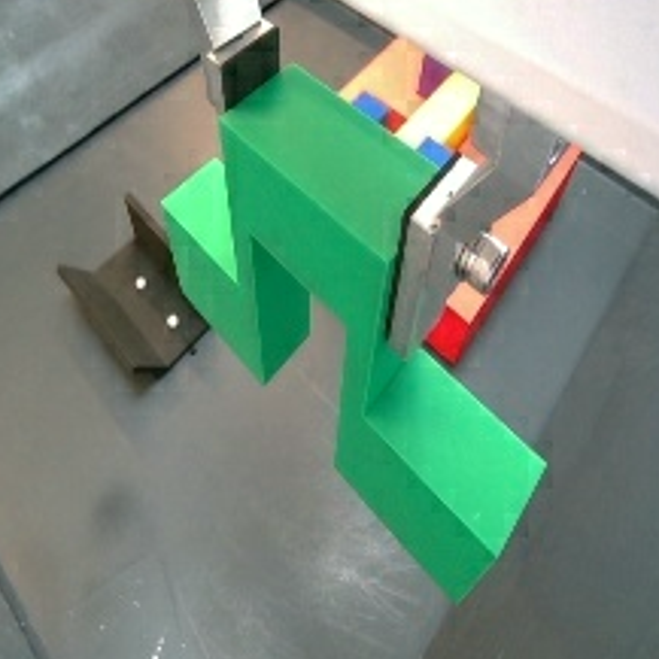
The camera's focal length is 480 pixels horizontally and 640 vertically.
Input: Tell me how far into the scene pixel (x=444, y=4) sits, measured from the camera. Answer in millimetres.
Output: Pixel (x=444, y=4) lies at roughly 72mm from the camera.
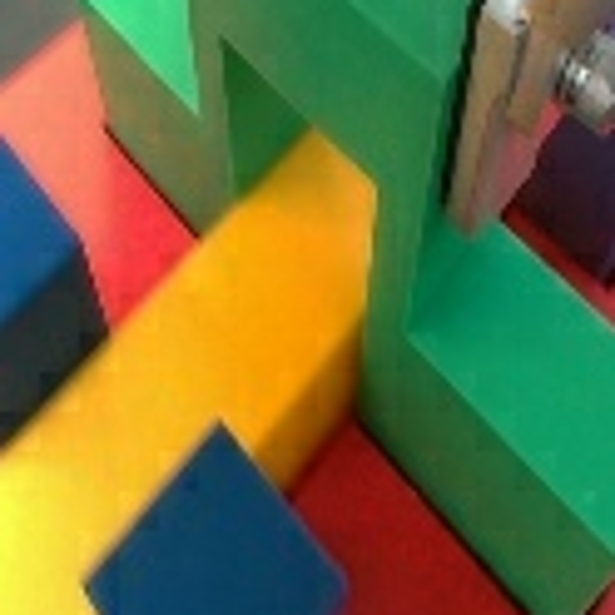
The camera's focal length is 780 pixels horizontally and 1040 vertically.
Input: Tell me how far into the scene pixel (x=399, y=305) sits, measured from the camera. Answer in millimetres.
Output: Pixel (x=399, y=305) lies at roughly 156mm from the camera.
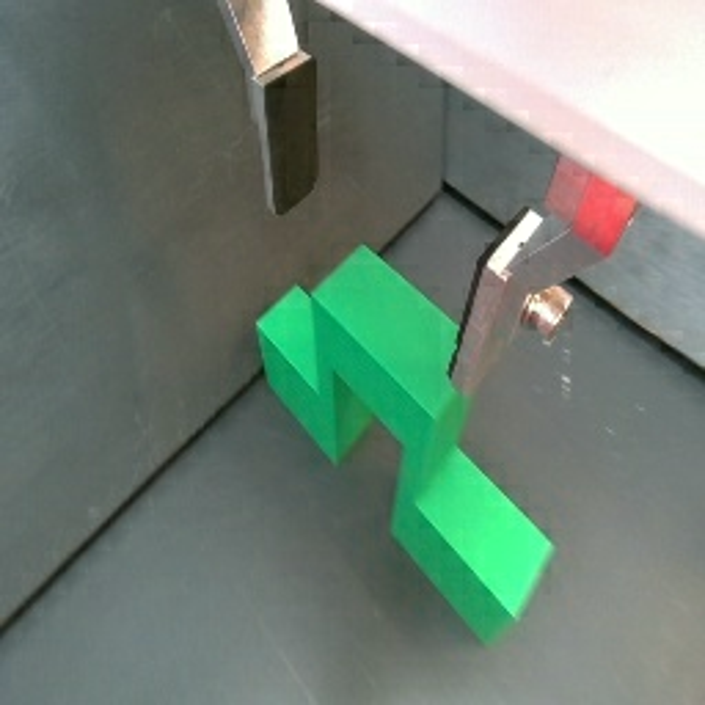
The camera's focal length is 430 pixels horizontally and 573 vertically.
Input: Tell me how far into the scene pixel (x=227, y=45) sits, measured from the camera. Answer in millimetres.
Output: Pixel (x=227, y=45) lies at roughly 247mm from the camera.
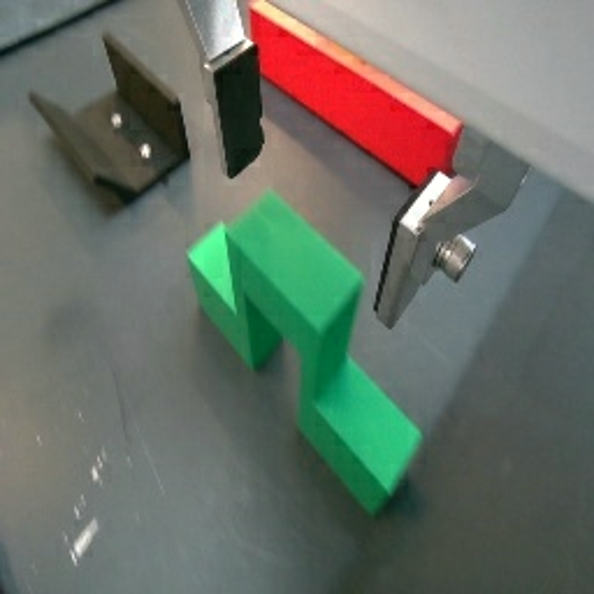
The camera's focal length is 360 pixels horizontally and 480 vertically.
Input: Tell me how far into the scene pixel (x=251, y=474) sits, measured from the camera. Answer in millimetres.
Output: Pixel (x=251, y=474) lies at roughly 221mm from the camera.
